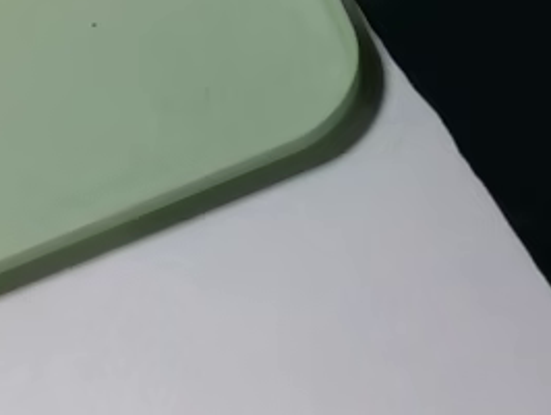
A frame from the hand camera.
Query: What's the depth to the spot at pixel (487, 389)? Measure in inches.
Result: 14.4 inches
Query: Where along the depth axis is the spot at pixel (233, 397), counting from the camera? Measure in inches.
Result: 15.1 inches
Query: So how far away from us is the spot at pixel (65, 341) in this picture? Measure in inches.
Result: 15.9 inches
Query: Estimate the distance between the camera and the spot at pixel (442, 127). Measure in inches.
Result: 16.0 inches
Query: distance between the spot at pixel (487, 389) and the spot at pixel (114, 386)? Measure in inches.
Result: 4.5 inches
